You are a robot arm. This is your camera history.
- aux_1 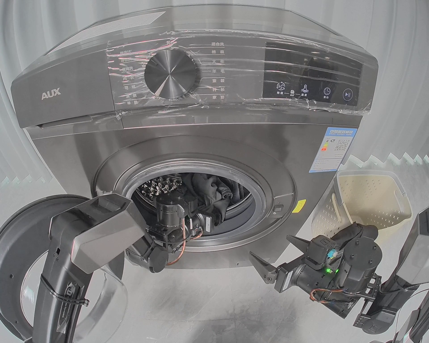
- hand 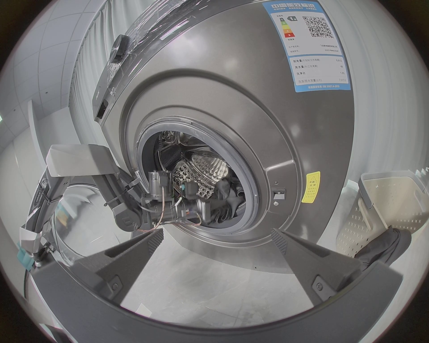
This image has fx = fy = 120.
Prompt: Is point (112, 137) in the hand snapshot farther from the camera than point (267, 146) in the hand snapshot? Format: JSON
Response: {"result": true}

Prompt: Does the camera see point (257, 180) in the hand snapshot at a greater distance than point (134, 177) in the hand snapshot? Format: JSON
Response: {"result": false}

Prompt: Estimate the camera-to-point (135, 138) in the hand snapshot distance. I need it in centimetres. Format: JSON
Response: {"result_cm": 24.7}

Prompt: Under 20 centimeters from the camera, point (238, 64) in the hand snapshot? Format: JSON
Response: {"result": true}

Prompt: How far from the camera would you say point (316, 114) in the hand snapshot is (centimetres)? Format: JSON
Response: {"result_cm": 9.0}

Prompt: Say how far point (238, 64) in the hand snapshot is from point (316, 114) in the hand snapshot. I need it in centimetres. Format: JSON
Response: {"result_cm": 9.7}

